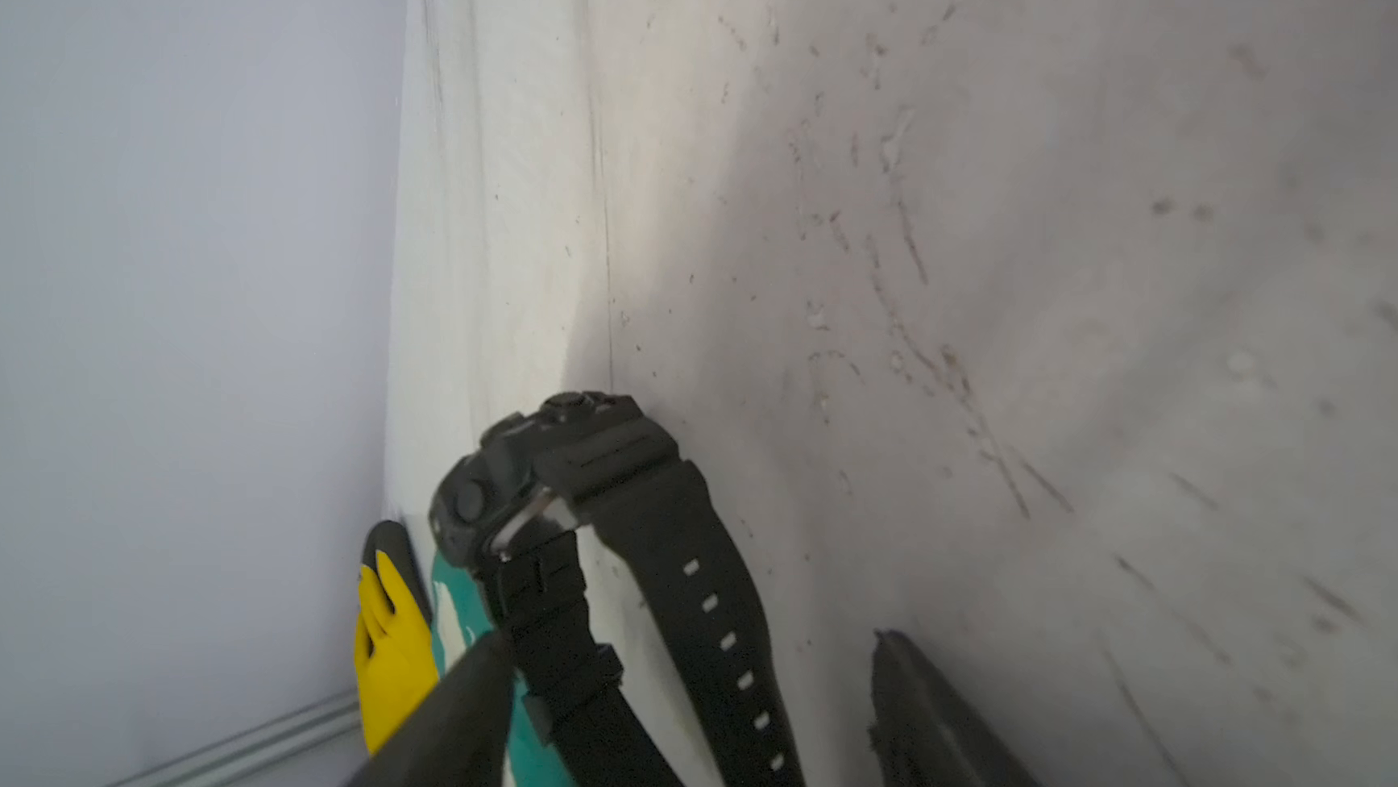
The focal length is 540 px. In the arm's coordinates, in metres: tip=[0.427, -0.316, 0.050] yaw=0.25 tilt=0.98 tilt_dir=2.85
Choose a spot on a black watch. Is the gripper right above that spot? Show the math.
Black watch: at (578, 464)
Spot straight below the gripper: (717, 654)
Gap right in the image ≈ -0.023 m
Gap up in the image ≈ 0.031 m
Image right, in the arm's axes = (cos(yaw), sin(yaw)) = (cos(0.25), sin(0.25)) = (0.969, 0.247)
Image up, in the arm's axes = (-sin(yaw), cos(yaw)) = (-0.247, 0.969)
Move = gap right · image right + gap up · image up = -0.023 · (0.969, 0.247) + 0.031 · (-0.247, 0.969) = (-0.030, 0.024) m
New position = tip + move = (0.427, -0.316) + (-0.030, 0.024) = (0.397, -0.292) m
Length of the move = √((-0.030)² + 0.024²) = 0.038 m
Lined up (within 0.02 m)? 0.038 ≥ 0.02, so no
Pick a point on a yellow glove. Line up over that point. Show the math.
Yellow glove: at (396, 666)
Spot straight below the gripper: (717, 654)
Gap right in the image ≈ -0.316 m
Gap up in the image ≈ -0.141 m
Image right, in the arm's axes = (cos(yaw), sin(yaw)) = (cos(0.25), sin(0.25)) = (0.969, 0.247)
Image up, in the arm's axes = (-sin(yaw), cos(yaw)) = (-0.247, 0.969)
Move = gap right · image right + gap up · image up = -0.316 · (0.969, 0.247) + (-0.141) · (-0.247, 0.969) = (-0.271, -0.215) m
New position = tip + move = (0.427, -0.316) + (-0.271, -0.215) = (0.156, -0.531) m
Length of the move = √((-0.271)² + (-0.215)²) = 0.346 m
Already lined up (within 0.02 m)? 0.346 ≥ 0.02, so no
